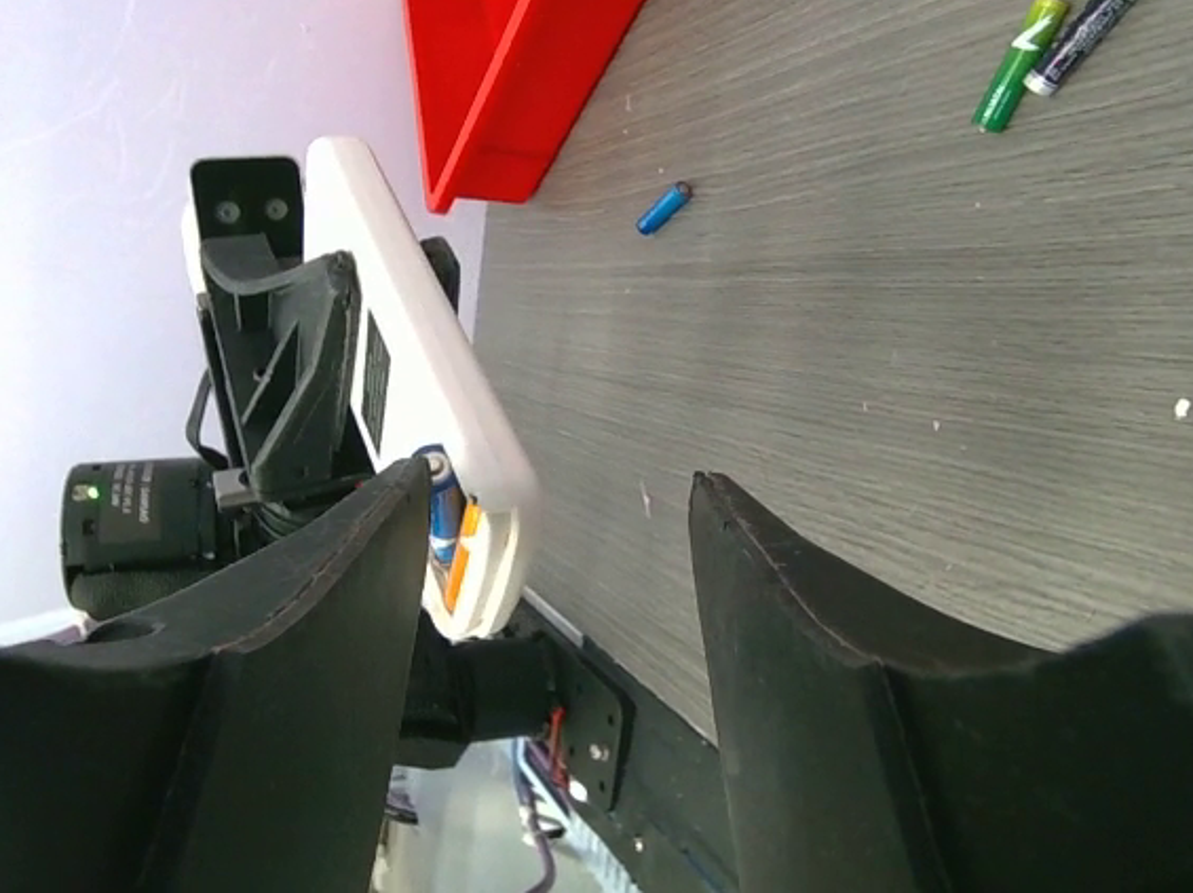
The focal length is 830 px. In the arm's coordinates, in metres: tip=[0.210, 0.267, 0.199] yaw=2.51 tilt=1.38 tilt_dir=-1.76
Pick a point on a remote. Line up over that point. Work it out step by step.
Remote: pixel (404, 347)
Spot straight below the gripper: (1165, 514)
Error right in the picture ≈ -0.032 m
Error up in the picture ≈ 0.031 m
Picture right, in the arm's axes = (cos(yaw), sin(yaw)) = (cos(2.51), sin(2.51)) = (-0.807, 0.590)
Picture up, in the arm's axes = (-sin(yaw), cos(yaw)) = (-0.590, -0.807)
Move = error right * picture right + error up * picture up = -0.032 * (-0.807, 0.590) + 0.031 * (-0.590, -0.807) = (0.008, -0.044) m
Goal = tip + move = (0.210, 0.267) + (0.008, -0.044) = (0.218, 0.223) m
Length of the move = sqrt(0.008^2 + (-0.044)^2) = 0.045 m
Already lined up (within 0.02 m)? 0.045 >= 0.02, so no
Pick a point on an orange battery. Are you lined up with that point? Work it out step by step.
Orange battery: pixel (459, 562)
Spot straight below the gripper: (1165, 514)
Error right in the picture ≈ -0.030 m
Error up in the picture ≈ -0.013 m
Picture right, in the arm's axes = (cos(yaw), sin(yaw)) = (cos(2.51), sin(2.51)) = (-0.807, 0.590)
Picture up, in the arm's axes = (-sin(yaw), cos(yaw)) = (-0.590, -0.807)
Move = error right * picture right + error up * picture up = -0.030 * (-0.807, 0.590) + (-0.013) * (-0.590, -0.807) = (0.032, -0.007) m
Goal = tip + move = (0.210, 0.267) + (0.032, -0.007) = (0.242, 0.260) m
Length of the move = sqrt(0.032^2 + (-0.007)^2) = 0.033 m
Lined up (within 0.02 m)? 0.033 >= 0.02, so no
